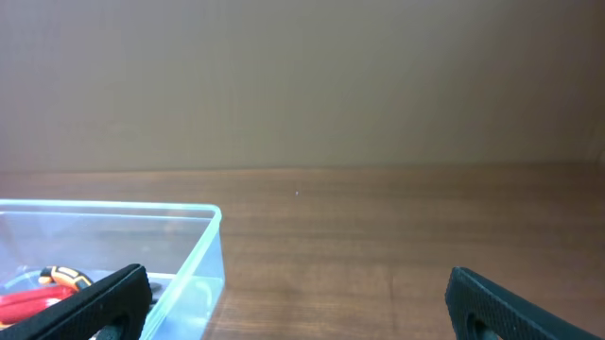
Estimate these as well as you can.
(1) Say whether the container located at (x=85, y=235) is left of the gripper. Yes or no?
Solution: Yes.
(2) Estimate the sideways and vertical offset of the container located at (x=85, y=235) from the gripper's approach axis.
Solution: Left by 26.3 centimeters, then down by 15.7 centimeters.
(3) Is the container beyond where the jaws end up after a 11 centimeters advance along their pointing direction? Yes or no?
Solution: Yes.
